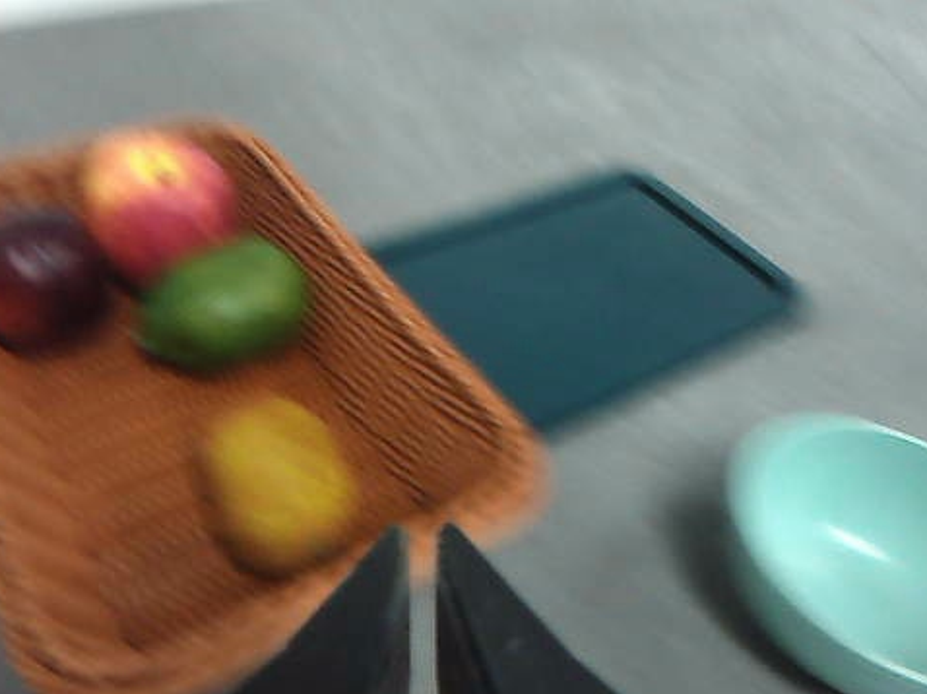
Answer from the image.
Query: Which way must the yellowish fruit move to be centred horizontally in the photo, right or left?
Result: Right
Query: Horizontal direction for moving the dark purple fruit located at <33, 276> to the woven basket located at <429, 382>? (left/right)
Result: Right
Query: Left or right: which way does the green fruit located at <223, 305> travel to reach the woven basket located at <429, 382> in this shot?
Result: Right
Query: Is the green fruit located at <223, 305> down or up from the red fruit located at <154, 196> as it appears in the image?
Result: Down
